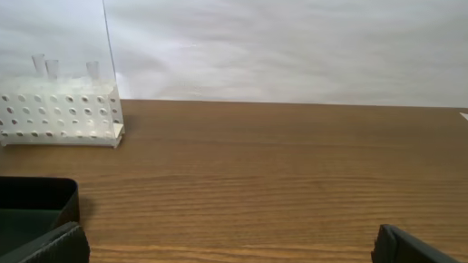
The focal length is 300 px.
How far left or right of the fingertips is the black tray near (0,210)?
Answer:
271 mm left.
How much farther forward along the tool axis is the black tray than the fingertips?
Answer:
153 mm.
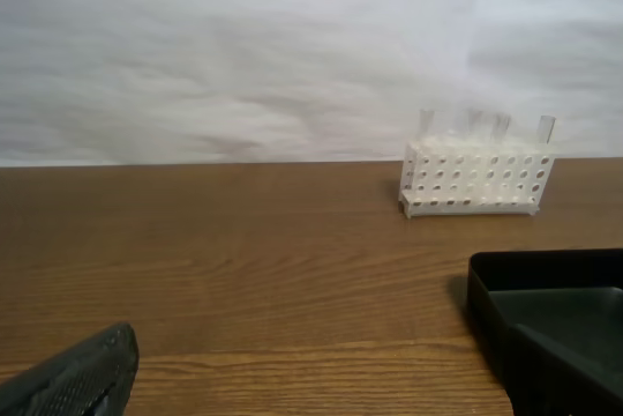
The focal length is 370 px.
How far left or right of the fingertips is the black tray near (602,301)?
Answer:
268 mm right.
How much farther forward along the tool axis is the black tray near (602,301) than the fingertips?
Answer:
216 mm.
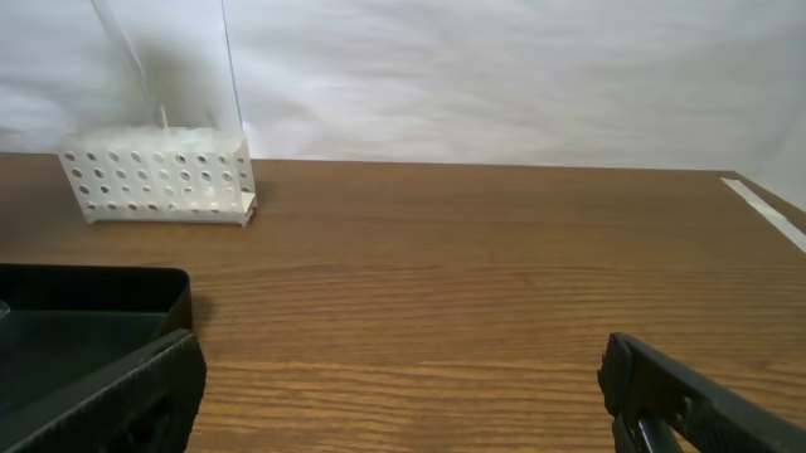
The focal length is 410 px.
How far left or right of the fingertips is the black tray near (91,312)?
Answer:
266 mm left.
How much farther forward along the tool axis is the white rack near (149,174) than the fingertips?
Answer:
309 mm.
